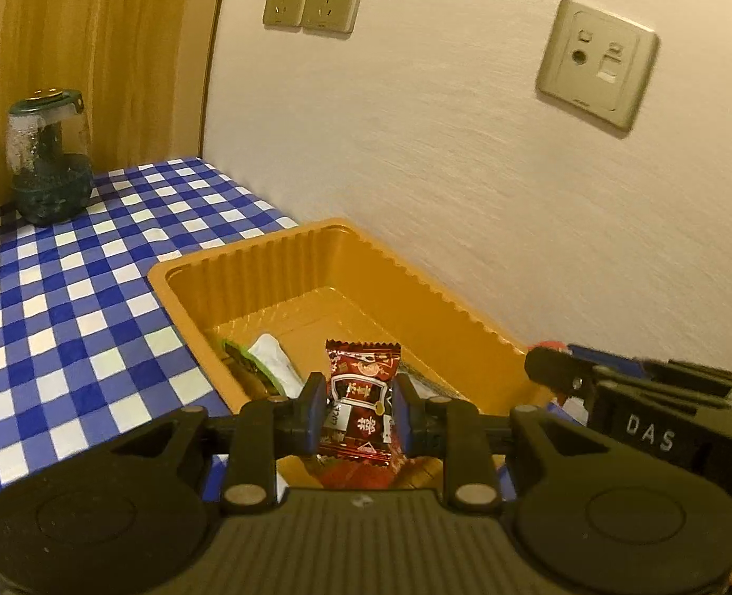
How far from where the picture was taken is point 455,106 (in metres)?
0.316

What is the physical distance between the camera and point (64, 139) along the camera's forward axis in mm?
339

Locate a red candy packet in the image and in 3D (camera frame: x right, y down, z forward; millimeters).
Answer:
(362, 401), at (-1, 40, 149)

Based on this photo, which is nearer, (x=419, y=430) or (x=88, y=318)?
(x=419, y=430)

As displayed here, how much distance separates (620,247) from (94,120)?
0.670m

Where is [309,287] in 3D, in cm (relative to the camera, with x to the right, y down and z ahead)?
(-5.7, -1.0, 39.5)

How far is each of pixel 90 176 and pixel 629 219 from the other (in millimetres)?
599

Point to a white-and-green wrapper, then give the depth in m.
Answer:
[268, 364], 0.284 m

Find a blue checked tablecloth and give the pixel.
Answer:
(55, 296)

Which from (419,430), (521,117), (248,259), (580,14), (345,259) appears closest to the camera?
(419,430)

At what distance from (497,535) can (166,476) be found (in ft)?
0.189

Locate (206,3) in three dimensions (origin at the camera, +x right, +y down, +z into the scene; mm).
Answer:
(-250, -459, 453)

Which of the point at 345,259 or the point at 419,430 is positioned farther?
the point at 345,259

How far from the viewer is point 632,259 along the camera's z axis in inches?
10.15

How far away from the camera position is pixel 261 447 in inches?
3.02

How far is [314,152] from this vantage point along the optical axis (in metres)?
0.450

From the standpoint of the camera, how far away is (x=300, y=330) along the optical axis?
1.164 feet

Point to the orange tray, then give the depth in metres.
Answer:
(277, 274), 0.360 metres

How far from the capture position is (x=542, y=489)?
59 mm

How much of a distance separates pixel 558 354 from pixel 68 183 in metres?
0.524

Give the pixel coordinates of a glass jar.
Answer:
[49,159]

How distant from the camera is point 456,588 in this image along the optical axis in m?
0.041
